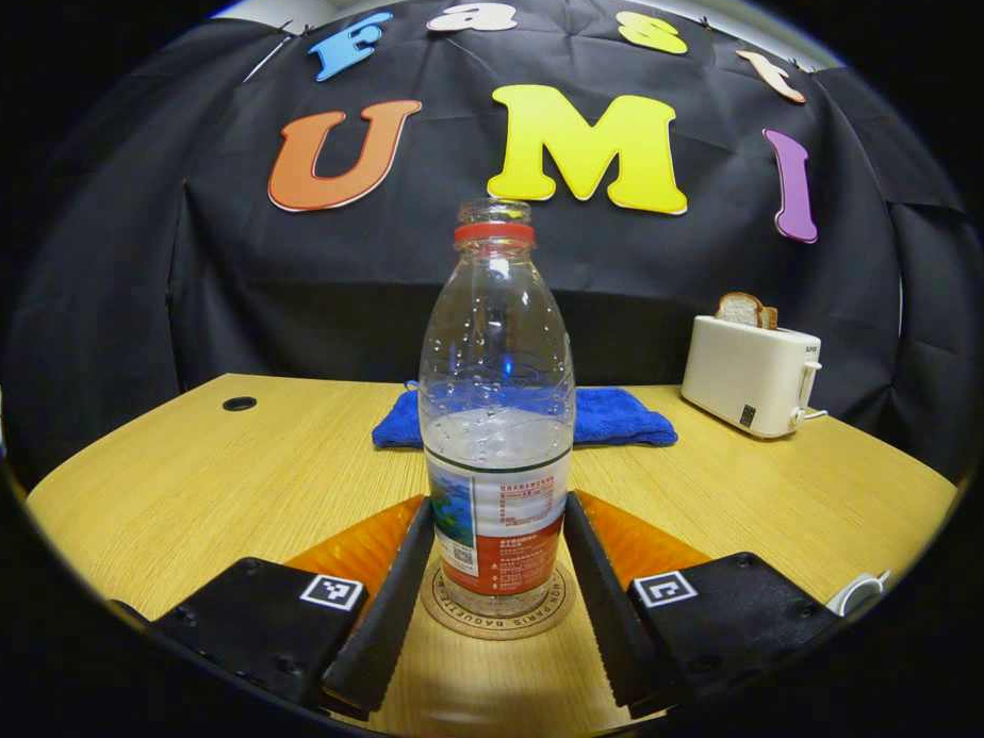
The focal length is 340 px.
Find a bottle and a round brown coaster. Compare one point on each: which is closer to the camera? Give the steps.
Bottle: pixel (498, 384), depth ≈ 10.5 cm
Round brown coaster: pixel (432, 592), depth ≈ 13.9 cm
Comparison: 10.5 < 13.9
Answer: bottle
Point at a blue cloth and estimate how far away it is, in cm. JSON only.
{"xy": [617, 422], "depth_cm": 34.6}
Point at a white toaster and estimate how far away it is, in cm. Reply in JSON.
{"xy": [754, 366], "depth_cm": 34.3}
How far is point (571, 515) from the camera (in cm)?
12.8
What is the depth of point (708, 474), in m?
0.274
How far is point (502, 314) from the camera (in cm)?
10.6
